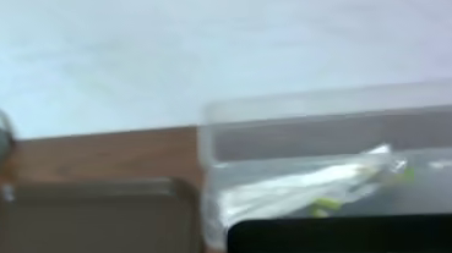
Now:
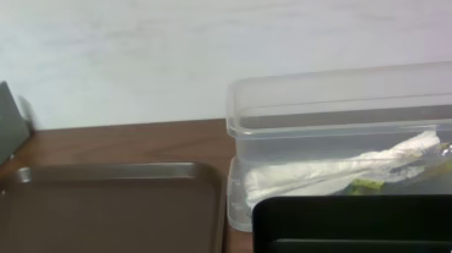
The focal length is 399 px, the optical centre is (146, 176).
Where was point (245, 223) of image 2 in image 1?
[220, 240]
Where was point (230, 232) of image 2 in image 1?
[207, 249]
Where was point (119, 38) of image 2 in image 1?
[94, 51]
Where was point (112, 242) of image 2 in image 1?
out of view
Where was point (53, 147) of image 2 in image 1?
[34, 159]
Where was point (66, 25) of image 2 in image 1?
[40, 39]
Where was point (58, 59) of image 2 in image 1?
[34, 72]
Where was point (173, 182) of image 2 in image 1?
[152, 197]
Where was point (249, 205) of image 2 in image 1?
[223, 223]
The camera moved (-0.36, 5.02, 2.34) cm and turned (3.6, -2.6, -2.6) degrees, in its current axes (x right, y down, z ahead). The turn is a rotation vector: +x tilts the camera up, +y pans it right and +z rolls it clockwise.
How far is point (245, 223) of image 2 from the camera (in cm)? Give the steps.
Match in image 1: (220, 240)
Lens distortion: small
With the camera's turn undone = (220, 240) rotated by (-3.6, 2.6, 2.6) degrees = (236, 271)
Disparity in y = 271 - 223 = 48 px
Pixels from centre = 271 - 176 = 95 px
Depth = (focal length * move down - pixels from centre * move ahead) / disparity = (399 * 5.02 - 95 * 2.34) / 48 = (2002.98 - 222.3) / 48 = 1780.68 / 48 = 37.1 cm
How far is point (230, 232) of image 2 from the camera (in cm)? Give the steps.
Match in image 1: (207, 249)
Lens distortion: small
With the camera's turn undone = (207, 249) rotated by (-3.6, 2.6, 2.6) degrees = (223, 279)
Disparity in y = 279 - 232 = 47 px
Pixels from centre = 279 - 176 = 103 px
Depth = (focal length * move down - pixels from centre * move ahead) / disparity = (399 * 5.02 - 103 * 2.34) / 47 = (2002.98 - 241.02) / 47 = 1761.96 / 47 = 37.5 cm
